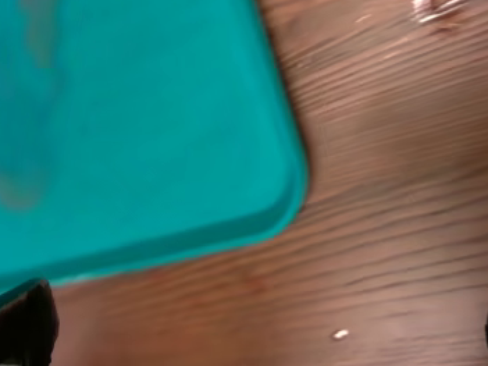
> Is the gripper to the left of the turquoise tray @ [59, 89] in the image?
no
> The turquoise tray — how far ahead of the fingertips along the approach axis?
about 249 millimetres
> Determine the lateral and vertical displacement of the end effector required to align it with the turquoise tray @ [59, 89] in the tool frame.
left by 160 millimetres; down by 35 millimetres
